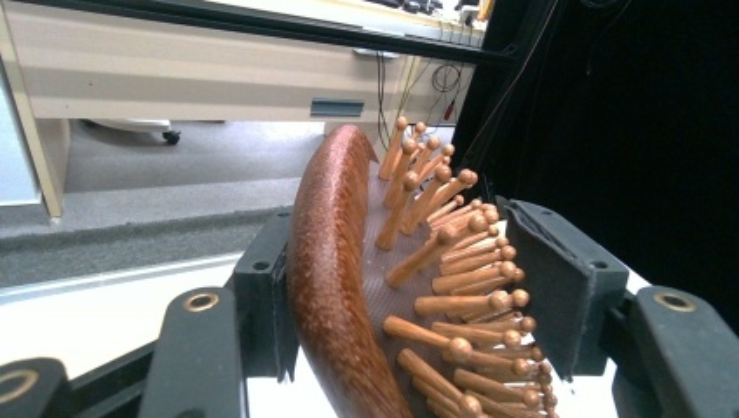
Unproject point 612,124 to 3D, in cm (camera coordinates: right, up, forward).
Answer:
(77.9, 27.2, 120.9)

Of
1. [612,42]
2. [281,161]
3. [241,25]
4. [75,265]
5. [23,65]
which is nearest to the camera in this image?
[241,25]

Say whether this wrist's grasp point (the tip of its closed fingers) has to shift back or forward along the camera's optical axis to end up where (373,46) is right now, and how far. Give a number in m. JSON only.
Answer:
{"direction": "forward", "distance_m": 0.861}

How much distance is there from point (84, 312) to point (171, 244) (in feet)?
3.136

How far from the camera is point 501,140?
1361 mm

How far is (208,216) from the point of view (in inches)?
51.68

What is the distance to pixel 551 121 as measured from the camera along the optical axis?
4.476ft

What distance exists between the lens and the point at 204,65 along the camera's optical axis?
1.110 meters

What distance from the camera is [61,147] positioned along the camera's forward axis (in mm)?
1306

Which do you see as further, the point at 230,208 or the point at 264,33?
the point at 230,208

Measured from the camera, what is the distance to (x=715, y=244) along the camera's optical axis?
103.1 cm

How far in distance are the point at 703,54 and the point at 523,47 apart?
0.453m

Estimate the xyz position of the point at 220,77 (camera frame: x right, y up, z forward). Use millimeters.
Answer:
(-460, 403, 1155)

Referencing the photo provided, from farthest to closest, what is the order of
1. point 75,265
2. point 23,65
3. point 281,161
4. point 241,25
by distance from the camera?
point 281,161
point 75,265
point 23,65
point 241,25

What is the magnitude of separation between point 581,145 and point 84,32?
4.940 feet

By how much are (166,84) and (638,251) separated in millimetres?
1536

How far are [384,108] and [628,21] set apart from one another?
2.721ft

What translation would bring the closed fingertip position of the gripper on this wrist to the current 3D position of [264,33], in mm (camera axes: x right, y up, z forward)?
(-245, 395, 719)

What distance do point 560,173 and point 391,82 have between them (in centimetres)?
71.0

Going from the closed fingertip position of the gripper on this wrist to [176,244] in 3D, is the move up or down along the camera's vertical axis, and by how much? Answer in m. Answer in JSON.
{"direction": "down", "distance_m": 0.105}

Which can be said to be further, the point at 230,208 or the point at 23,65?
the point at 230,208

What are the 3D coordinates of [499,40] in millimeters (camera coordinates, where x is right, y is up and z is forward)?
(412, 538, 1204)

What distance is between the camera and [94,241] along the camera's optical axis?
3.648ft

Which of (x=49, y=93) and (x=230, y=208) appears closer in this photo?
(x=49, y=93)

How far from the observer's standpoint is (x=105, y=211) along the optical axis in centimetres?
121.7

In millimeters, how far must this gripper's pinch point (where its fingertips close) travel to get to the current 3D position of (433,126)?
1636

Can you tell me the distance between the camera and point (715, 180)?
1.008 metres
